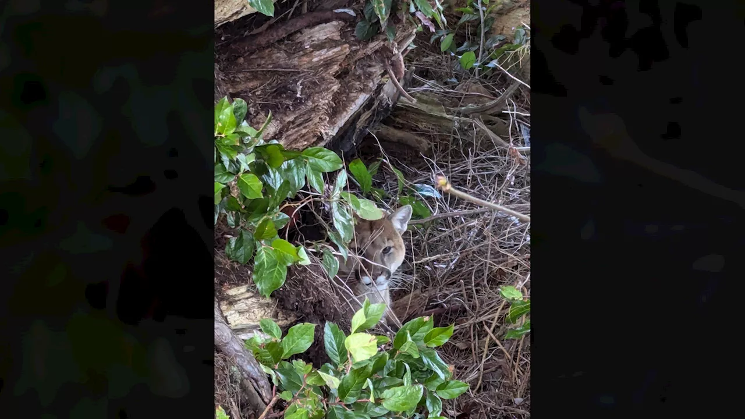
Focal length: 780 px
How far from the camera would you say the leafy shrub at (x=359, y=369) is (feet)? No need to be exact.

5

